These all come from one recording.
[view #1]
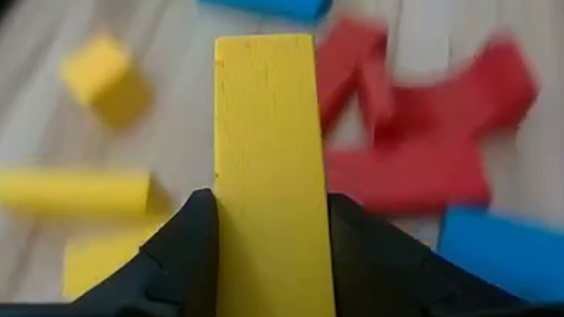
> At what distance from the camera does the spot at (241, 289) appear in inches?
3.7 in.
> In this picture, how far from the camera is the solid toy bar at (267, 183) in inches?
4.0 in.
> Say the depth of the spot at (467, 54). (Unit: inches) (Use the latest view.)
8.7 in.
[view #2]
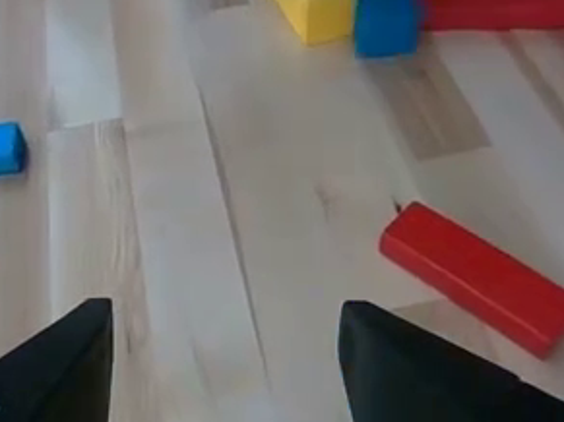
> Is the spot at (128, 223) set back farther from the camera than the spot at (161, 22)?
No.
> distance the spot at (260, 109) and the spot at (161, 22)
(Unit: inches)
4.1 in.
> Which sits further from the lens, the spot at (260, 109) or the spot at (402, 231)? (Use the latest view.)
The spot at (260, 109).
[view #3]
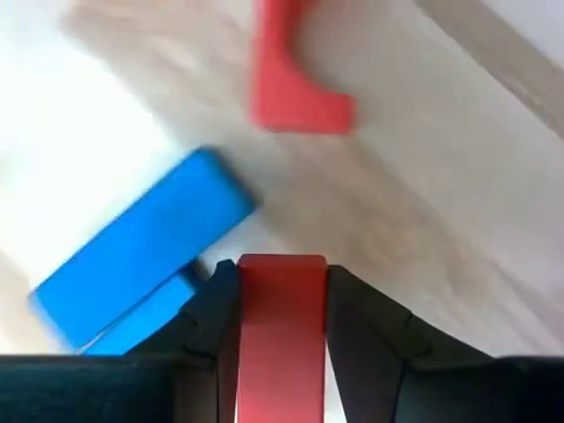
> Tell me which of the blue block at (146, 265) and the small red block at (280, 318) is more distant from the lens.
The blue block.
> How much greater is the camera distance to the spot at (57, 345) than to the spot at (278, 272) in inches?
2.3 in.
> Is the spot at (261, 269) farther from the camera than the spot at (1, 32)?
No.
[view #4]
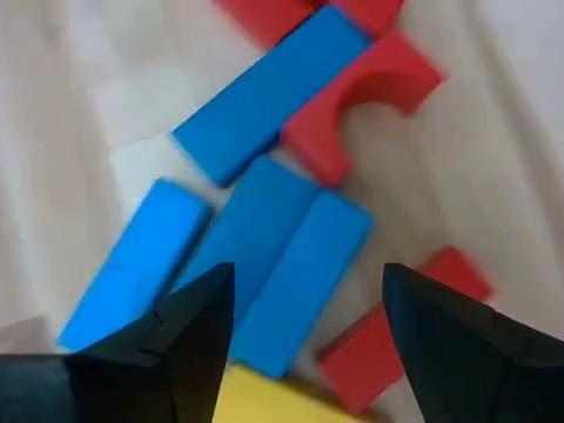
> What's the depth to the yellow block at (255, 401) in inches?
5.6 in.
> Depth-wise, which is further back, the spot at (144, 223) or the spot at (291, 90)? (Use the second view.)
The spot at (291, 90).
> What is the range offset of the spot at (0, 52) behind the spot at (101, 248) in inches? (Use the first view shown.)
3.3 in.
